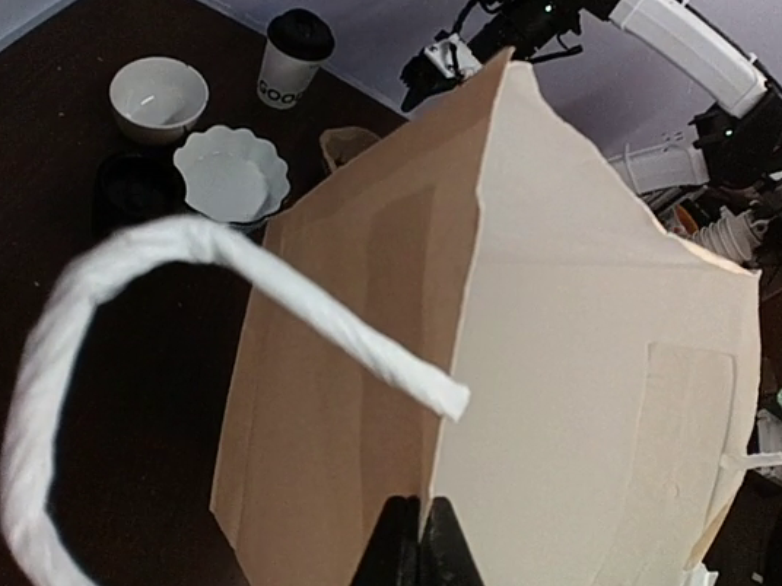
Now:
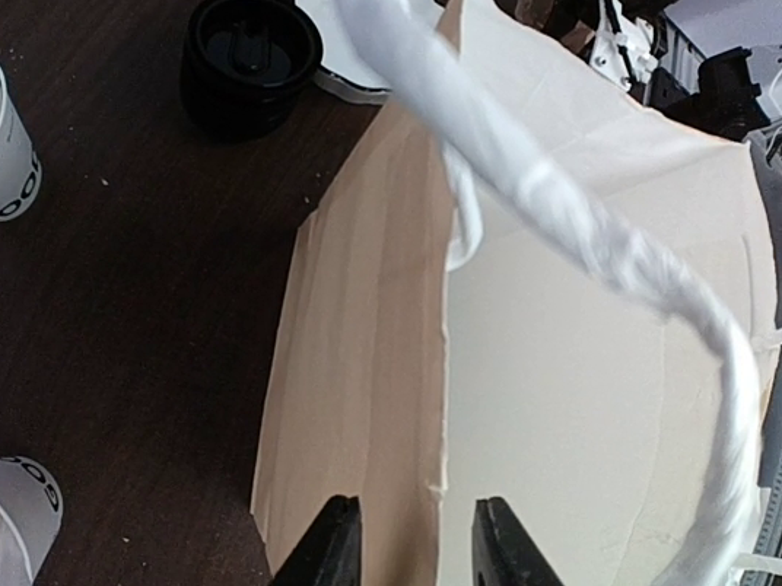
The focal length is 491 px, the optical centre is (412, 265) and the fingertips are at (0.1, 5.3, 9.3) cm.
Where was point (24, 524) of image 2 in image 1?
out of view
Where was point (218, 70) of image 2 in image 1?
[116, 206]
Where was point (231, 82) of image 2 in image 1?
[122, 213]
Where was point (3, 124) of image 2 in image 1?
out of view
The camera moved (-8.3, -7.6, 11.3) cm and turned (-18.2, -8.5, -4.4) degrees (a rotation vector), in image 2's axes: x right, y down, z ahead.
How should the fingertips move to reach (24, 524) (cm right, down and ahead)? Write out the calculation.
Same point in image 1: out of view, so can't triangulate
Depth: about 17.2 cm
Right of the camera: about -19.8 cm
Down from the camera: about 13.2 cm
From the fingertips = (right, down, depth) - fingertips = (-19.8, 13.2, 17.2) - (0.1, 5.3, 9.3) = (-19.9, 7.9, 7.9) cm
Between the fingers? no
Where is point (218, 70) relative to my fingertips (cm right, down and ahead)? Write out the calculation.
Same point in image 1: (116, 206)
Lens distortion: too large to triangulate
Depth: about 25.6 cm
Right of the camera: about -11.3 cm
Down from the camera: about -11.3 cm
From the fingertips = (right, down, depth) - fingertips = (-11.3, -11.3, 25.6) - (0.1, 5.3, 9.3) = (-11.4, -16.6, 16.3) cm
Between the fingers? no
